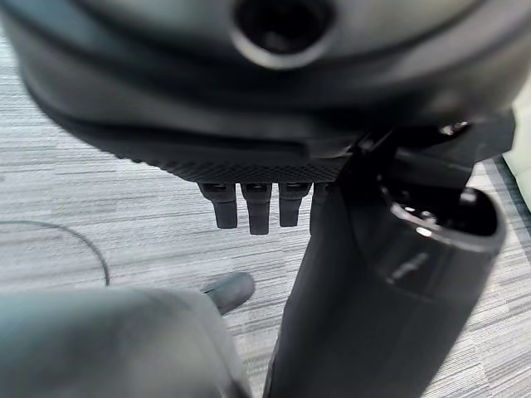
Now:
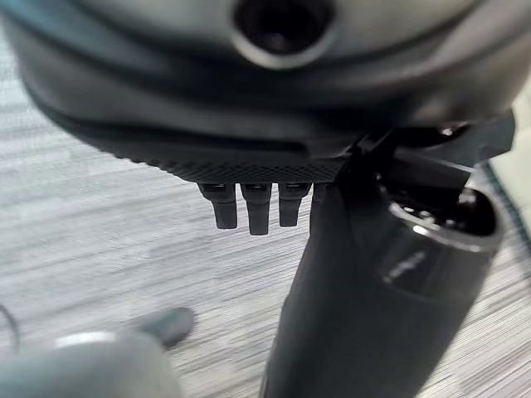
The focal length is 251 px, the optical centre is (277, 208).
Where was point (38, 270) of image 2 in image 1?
[134, 222]
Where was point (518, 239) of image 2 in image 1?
out of view
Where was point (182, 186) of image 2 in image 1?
hidden
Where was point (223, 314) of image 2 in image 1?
[288, 281]
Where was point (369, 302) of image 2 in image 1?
on the gripper
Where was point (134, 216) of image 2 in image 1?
hidden
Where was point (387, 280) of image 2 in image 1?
on the gripper
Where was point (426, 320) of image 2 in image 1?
on the gripper
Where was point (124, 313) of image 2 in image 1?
[205, 268]
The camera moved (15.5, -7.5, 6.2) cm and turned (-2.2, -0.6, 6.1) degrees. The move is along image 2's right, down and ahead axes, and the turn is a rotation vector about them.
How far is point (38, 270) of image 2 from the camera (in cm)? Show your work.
Same point in image 1: (134, 222)
Lens distortion: small
Corrected for the turn = (134, 222) rotated by (2.2, 0.6, -6.1) degrees = (140, 227)
Shift in x = 140 - 38 = 102 px
Pixels from centre = 140 - 277 = -137 px
Depth = (focal length * move right - pixels from centre * move ahead) / shift = (251 * 15.5 - (-137) * 6.2) / 102 = (3890.5 - (-849.4)) / 102 = 4739.9 / 102 = 46.5 cm
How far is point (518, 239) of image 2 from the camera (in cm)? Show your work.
Same point in image 1: out of view, so can't triangulate
Depth ~ 72.4 cm
